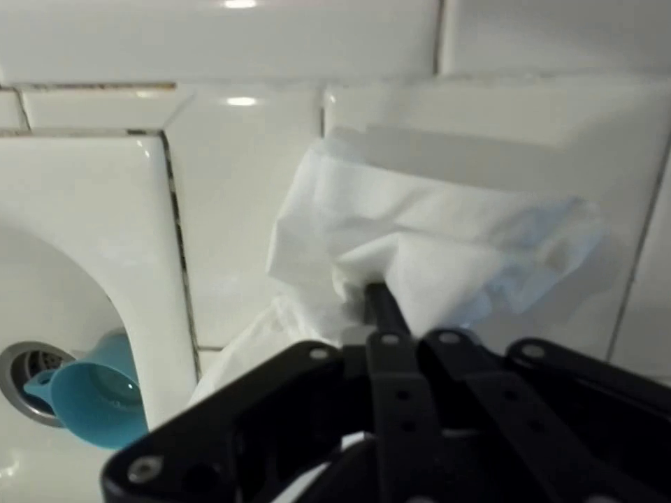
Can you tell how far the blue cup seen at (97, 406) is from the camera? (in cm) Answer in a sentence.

The depth is 45.6 centimeters.

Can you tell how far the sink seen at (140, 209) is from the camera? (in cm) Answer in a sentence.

The depth is 19.7 centimeters.

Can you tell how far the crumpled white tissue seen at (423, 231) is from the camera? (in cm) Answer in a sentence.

The depth is 16.0 centimeters.

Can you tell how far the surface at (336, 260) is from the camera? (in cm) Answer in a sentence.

The depth is 16.7 centimeters.

